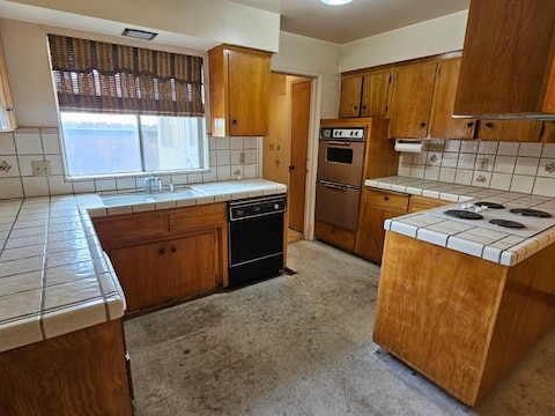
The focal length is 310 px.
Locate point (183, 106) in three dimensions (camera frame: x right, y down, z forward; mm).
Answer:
(-842, -895, 2664)

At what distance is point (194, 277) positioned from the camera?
2.49 m

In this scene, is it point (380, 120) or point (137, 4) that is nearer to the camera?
point (137, 4)

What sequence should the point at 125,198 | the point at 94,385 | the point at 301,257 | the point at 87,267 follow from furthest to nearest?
the point at 301,257, the point at 125,198, the point at 87,267, the point at 94,385

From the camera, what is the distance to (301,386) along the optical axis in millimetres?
1727

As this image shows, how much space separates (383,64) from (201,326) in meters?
3.09

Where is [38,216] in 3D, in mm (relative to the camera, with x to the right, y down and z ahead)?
(-1362, 50, 1662)

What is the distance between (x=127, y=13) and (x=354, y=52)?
2463 mm

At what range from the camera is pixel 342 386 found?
5.73 ft

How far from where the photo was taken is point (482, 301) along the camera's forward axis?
1.49 metres

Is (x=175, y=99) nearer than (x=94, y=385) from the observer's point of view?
No

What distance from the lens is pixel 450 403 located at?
1.68 meters

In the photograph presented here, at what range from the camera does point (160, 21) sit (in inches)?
82.3

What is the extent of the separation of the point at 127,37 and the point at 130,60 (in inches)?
6.3

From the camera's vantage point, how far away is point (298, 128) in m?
3.97

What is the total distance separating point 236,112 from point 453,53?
199cm

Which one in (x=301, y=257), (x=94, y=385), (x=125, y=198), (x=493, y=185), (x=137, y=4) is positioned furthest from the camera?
(x=301, y=257)

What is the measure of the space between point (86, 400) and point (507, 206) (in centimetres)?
267

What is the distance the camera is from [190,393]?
1638mm

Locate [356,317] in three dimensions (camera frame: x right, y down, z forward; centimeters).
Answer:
(61, 85, 241)

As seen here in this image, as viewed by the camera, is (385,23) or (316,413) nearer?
(316,413)

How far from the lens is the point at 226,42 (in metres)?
2.42

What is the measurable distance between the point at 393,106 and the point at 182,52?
214 cm
